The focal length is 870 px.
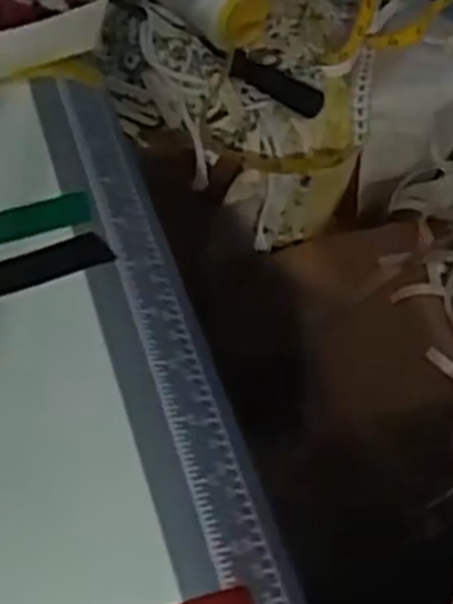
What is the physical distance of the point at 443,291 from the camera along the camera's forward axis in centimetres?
71.1

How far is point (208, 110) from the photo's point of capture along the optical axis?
657 millimetres

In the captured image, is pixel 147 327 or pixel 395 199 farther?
pixel 395 199

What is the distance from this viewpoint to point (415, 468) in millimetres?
692

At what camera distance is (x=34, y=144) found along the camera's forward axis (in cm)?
40.5

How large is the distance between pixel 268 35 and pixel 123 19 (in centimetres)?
12.2

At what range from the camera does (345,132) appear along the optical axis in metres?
0.67

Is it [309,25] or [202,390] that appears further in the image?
[309,25]

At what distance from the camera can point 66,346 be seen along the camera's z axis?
34.0 centimetres

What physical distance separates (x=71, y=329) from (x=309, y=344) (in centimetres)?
37.1

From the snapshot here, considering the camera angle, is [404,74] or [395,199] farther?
[395,199]

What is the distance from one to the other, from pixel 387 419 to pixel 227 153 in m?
0.24

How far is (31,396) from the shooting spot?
331 millimetres

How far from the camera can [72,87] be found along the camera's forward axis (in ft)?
1.43

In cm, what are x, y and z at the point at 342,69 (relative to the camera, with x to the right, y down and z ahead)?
(9.1, -18.3, 66.8)

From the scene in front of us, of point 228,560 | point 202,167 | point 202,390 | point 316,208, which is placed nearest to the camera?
point 228,560

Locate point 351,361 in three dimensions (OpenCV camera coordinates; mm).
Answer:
(99, 47, 693)

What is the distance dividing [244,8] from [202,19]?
0.120ft

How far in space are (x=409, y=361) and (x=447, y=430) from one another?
0.06 m

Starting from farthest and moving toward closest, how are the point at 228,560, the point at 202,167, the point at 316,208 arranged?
the point at 316,208, the point at 202,167, the point at 228,560

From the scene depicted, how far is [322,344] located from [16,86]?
1.161 ft

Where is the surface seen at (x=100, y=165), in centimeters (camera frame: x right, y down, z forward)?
(-5.9, -6.4, 40.6)

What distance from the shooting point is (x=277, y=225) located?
0.72 metres
